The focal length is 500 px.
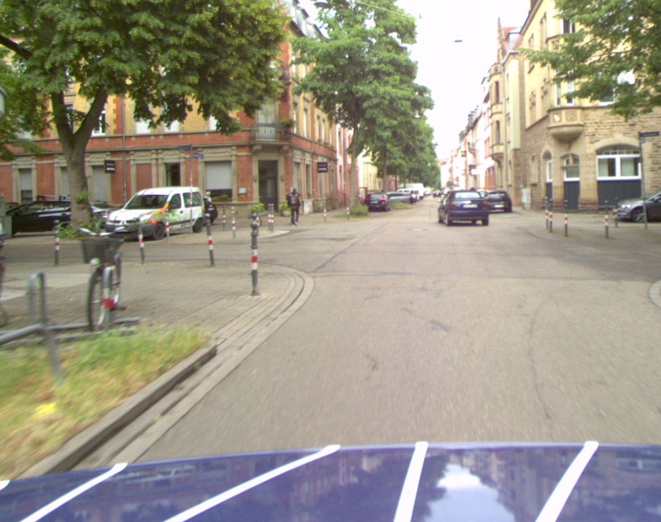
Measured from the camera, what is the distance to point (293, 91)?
30.8 m

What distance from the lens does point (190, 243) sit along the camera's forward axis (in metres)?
17.3

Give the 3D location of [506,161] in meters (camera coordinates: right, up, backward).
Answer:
(15.30, 8.46, -40.87)

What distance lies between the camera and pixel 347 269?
10068 mm

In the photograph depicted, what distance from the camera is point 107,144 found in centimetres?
3240

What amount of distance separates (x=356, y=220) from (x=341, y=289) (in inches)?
731

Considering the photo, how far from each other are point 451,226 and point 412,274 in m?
9.39

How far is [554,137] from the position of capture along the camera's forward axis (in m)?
23.4

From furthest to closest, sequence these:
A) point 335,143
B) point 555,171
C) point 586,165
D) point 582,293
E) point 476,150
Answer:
1. point 476,150
2. point 335,143
3. point 555,171
4. point 586,165
5. point 582,293

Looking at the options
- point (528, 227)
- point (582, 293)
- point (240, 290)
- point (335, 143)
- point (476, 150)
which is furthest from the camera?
point (476, 150)

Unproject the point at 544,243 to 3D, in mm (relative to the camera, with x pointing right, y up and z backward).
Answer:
(5927, 421, -13144)

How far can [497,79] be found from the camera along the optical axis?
134 ft

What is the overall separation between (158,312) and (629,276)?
7.73 metres

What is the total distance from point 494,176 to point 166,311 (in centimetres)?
5016

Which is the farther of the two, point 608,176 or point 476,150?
point 476,150

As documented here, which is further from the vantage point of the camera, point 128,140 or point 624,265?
point 128,140

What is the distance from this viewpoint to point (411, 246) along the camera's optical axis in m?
13.3

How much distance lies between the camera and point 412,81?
26.2 meters

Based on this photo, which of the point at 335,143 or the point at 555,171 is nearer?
the point at 555,171

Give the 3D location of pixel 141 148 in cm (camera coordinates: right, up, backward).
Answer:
(-1085, 681, -3164)

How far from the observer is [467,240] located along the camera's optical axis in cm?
1452

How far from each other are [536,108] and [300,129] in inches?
595

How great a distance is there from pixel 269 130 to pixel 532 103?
16.5 meters
